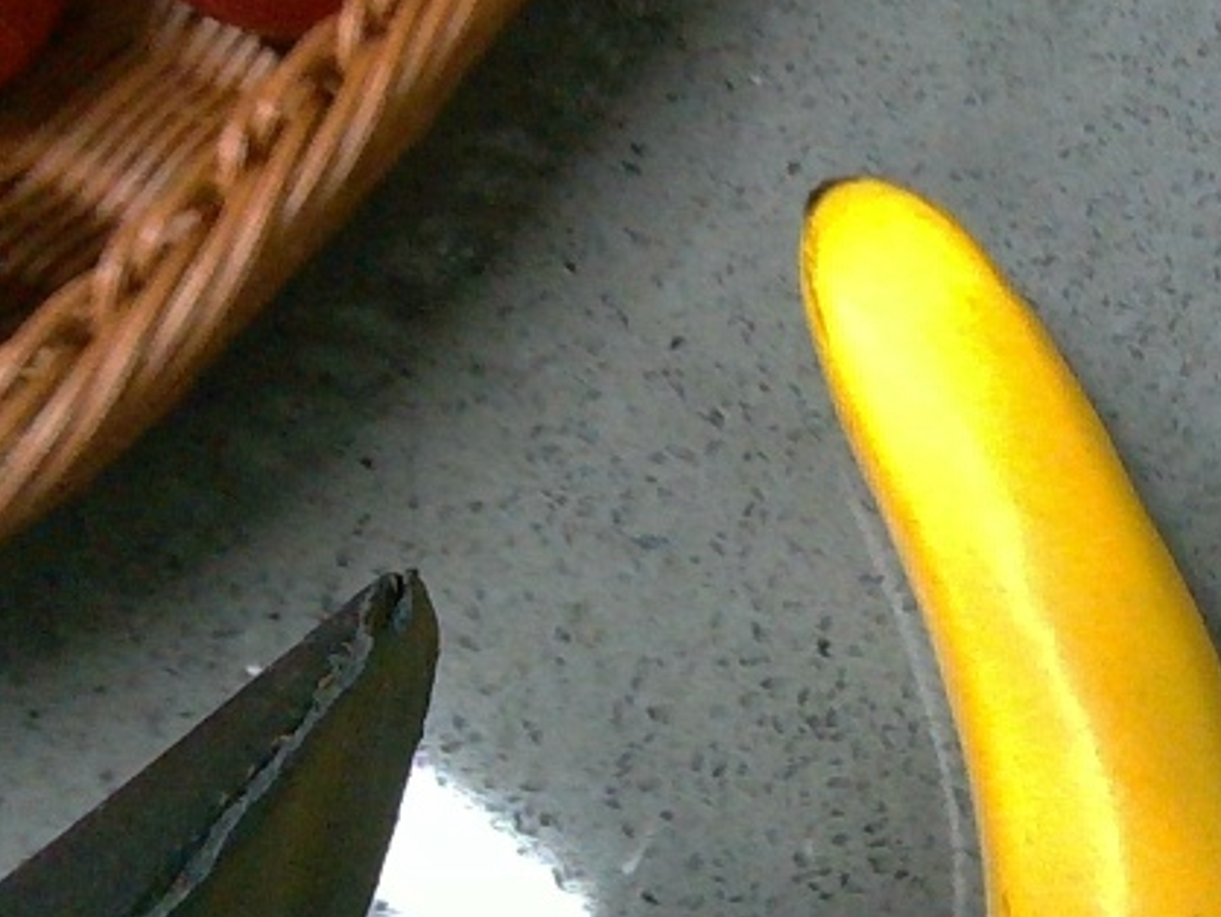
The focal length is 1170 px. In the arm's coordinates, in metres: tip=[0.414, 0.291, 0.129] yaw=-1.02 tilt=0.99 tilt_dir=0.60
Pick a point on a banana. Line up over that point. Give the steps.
Banana: pixel (1038, 588)
Going straight down, the gripper lands at: (863, 743)
Offset right in the image: about 0.023 m
Offset up in the image: about 0.014 m
Image right, in the arm's axes = (cos(yaw), sin(yaw)) = (cos(-1.02), sin(-1.02)) = (0.523, -0.852)
Image up, in the arm's axes = (-sin(yaw), cos(yaw)) = (0.852, 0.523)
Move = offset right * image right + offset up * image up = 0.023 * (0.523, -0.852) + 0.014 * (0.852, 0.523) = (0.024, -0.012) m
New position = tip + move = (0.414, 0.291) + (0.024, -0.012) = (0.438, 0.279) m
Length of the move = sqrt(0.024^2 + (-0.012)^2) = 0.027 m
Lined up before moving (within 0.02 m)? 0.027 >= 0.02, so no
